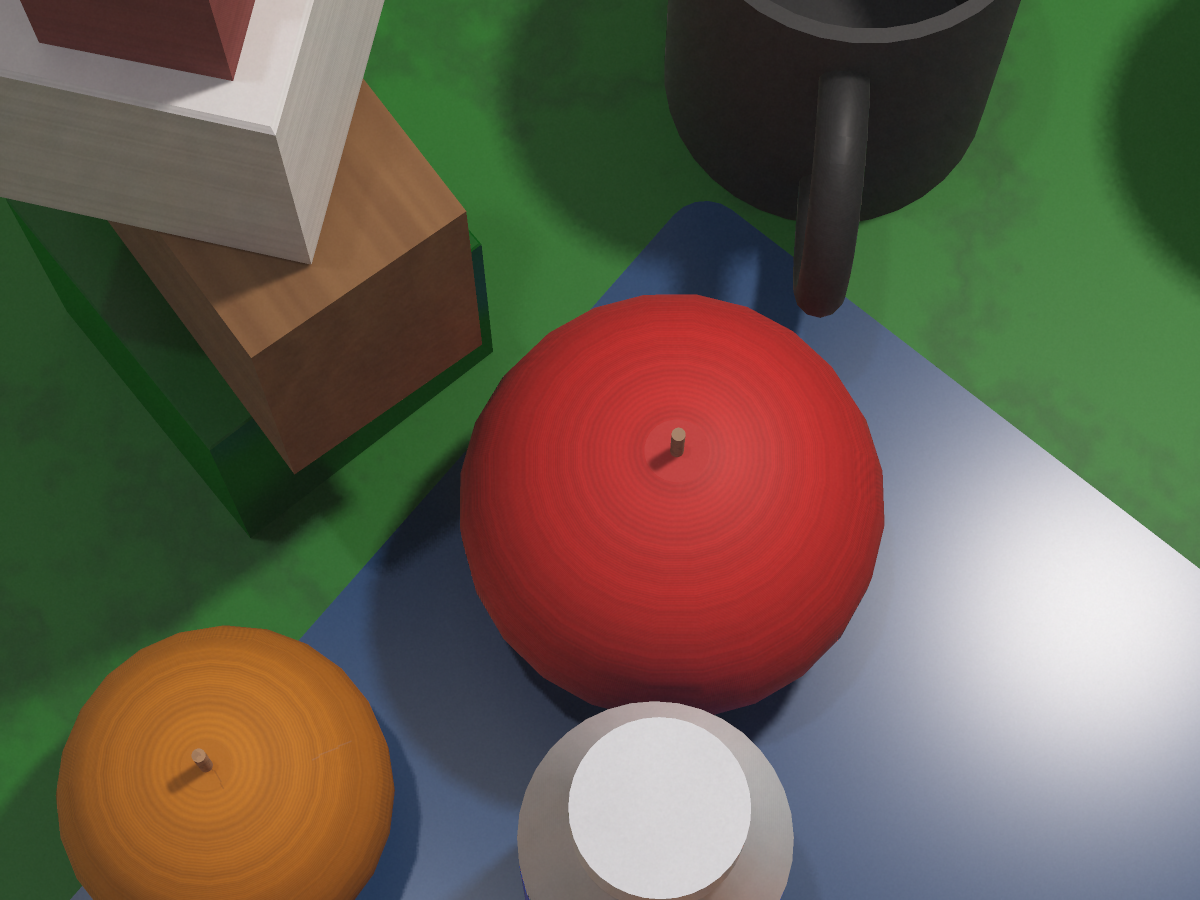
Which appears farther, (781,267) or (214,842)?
(781,267)

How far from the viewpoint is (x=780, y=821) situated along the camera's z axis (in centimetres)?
48.2

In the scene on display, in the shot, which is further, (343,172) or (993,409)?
(993,409)

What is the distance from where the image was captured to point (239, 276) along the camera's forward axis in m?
0.45

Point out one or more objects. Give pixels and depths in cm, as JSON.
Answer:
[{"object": "bottle", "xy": [655, 812], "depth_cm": 45.4}]

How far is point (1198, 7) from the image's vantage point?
0.61m

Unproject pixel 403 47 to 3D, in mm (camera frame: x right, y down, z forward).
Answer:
(-43, -89, 610)

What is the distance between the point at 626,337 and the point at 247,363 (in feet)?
0.28

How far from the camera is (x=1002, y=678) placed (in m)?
0.57

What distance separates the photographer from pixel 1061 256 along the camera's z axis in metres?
0.60

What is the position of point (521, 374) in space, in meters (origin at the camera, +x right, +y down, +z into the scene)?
(-0.015, -0.014, 0.526)

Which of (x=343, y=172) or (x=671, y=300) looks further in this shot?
(x=671, y=300)

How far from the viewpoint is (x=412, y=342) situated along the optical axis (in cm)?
49.5

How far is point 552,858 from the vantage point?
47.4 centimetres

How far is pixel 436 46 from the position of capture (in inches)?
24.01

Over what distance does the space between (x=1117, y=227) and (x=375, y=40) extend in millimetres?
167

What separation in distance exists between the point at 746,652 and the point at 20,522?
0.538ft
